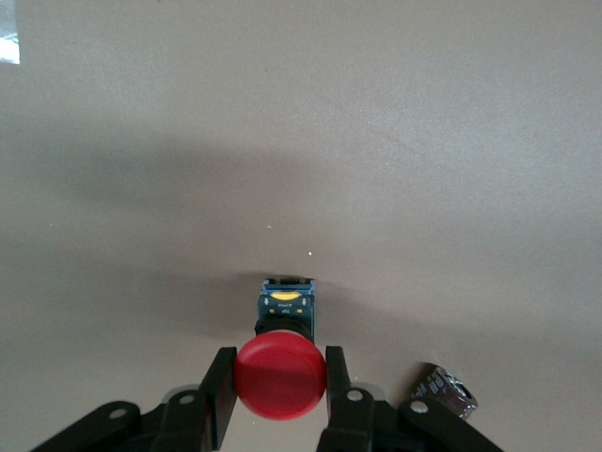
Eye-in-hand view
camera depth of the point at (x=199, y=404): 11.3 centimeters
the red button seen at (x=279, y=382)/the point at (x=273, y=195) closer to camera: the red button seen at (x=279, y=382)
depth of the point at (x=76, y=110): 19.2 centimeters
